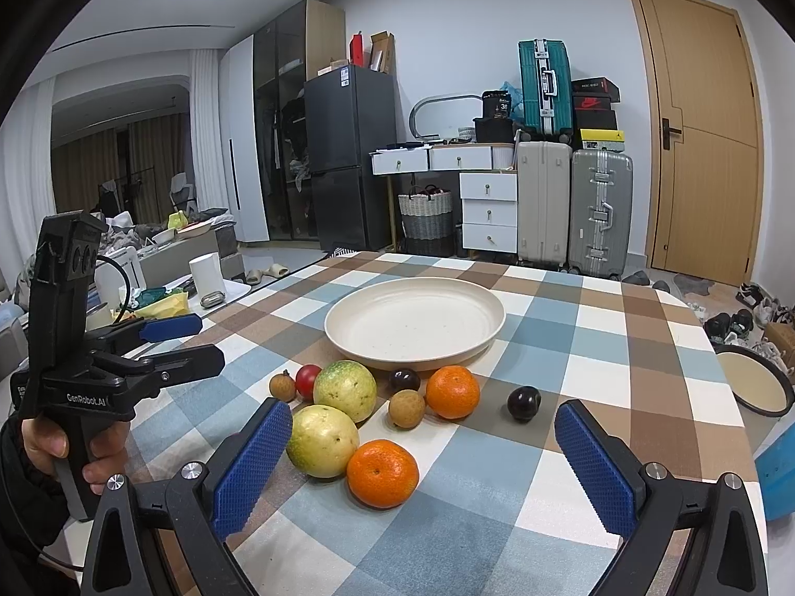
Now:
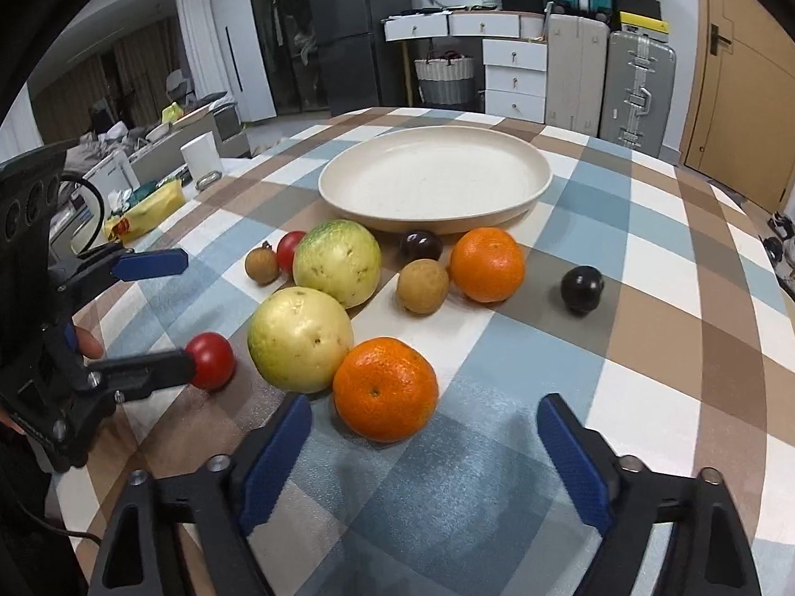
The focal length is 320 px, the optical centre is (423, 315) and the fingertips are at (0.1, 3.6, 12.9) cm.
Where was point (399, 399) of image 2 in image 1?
[393, 476]
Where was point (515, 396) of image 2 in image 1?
[474, 478]
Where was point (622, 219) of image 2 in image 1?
[565, 343]
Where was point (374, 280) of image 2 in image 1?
[371, 405]
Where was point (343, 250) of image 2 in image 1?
[351, 382]
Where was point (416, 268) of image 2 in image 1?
[401, 396]
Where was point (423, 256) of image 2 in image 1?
[406, 388]
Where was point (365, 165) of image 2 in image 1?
[360, 312]
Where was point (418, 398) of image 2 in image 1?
[405, 474]
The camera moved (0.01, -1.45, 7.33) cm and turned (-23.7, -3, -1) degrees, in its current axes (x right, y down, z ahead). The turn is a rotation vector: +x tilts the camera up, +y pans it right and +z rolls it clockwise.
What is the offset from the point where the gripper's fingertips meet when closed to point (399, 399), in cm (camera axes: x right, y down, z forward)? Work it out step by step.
Same point in image 1: (393, 476)
Lens distortion: too large to triangulate
Estimated depth ≈ 11.7 cm
Right of the camera = (x - centre x) × depth / focal length = (399 - 423) × 11.7 / 320 = -0.9 cm
Down from the camera = (y - centre y) × depth / focal length = (399 - 315) × 11.7 / 320 = 3.1 cm
Offset = (right, down, depth) - fingertips = (-0.9, 3.1, 11.7) - (0.1, 3.6, 12.9) = (-1.0, -0.5, -1.2) cm
Between the fingers? yes
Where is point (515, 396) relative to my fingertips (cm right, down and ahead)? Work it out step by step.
Same point in image 1: (474, 478)
Lens distortion: too large to triangulate
Estimated depth ≈ 14.5 cm
Right of the camera ≈ 4.4 cm
Down from the camera ≈ 3.9 cm
Offset = (right, down, depth) - fingertips = (4.4, 3.9, 14.5) - (0.1, 3.6, 12.9) = (4.3, 0.3, 1.6) cm
Between the fingers? maybe
